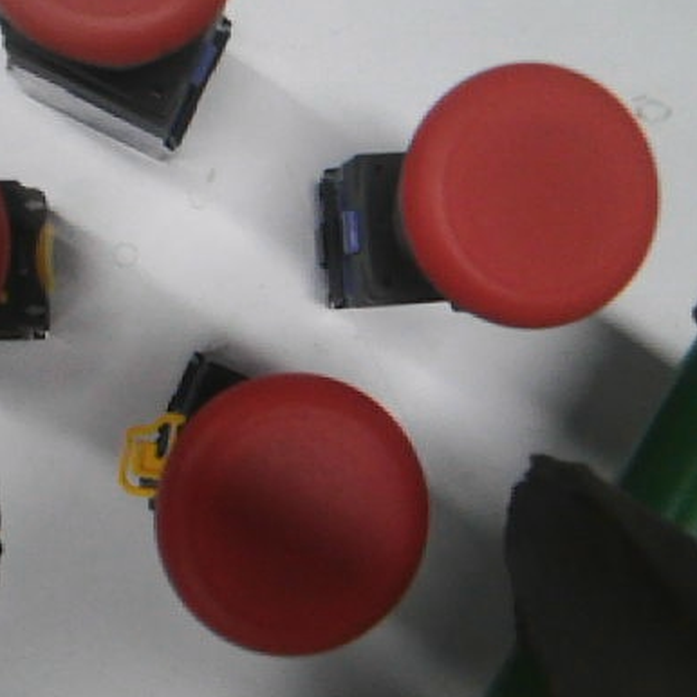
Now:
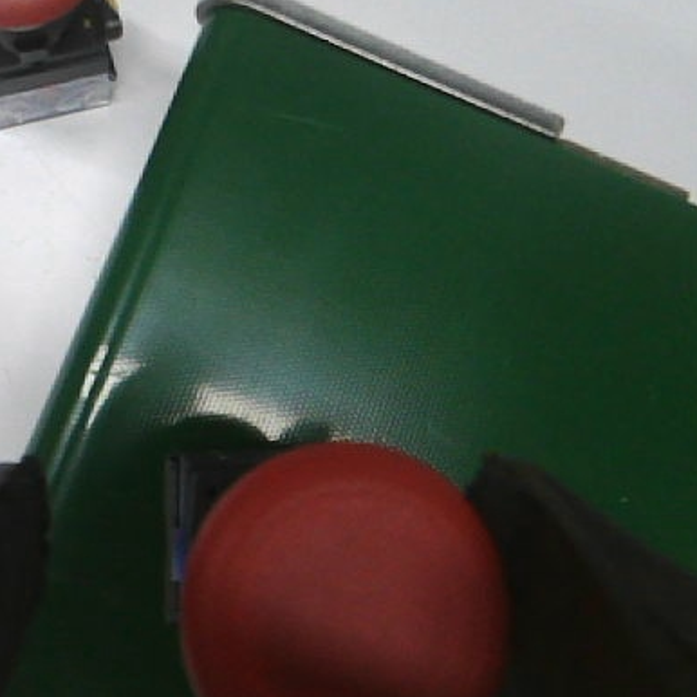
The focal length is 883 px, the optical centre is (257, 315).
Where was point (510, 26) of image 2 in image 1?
out of view
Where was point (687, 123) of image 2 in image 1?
out of view
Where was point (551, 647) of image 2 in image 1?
on the gripper
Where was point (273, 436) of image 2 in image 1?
out of view
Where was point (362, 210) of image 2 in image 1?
out of view
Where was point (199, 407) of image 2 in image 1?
out of view
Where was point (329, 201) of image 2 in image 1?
out of view
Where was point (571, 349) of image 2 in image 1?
out of view
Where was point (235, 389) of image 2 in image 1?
out of view
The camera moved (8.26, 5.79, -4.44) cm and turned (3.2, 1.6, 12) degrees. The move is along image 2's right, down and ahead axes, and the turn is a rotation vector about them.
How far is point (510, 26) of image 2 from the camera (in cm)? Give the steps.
In image 1: out of view, so can't triangulate
Depth ~ 26.9 cm
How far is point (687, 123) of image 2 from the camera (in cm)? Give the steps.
In image 1: out of view, so can't triangulate
Depth ~ 27.4 cm
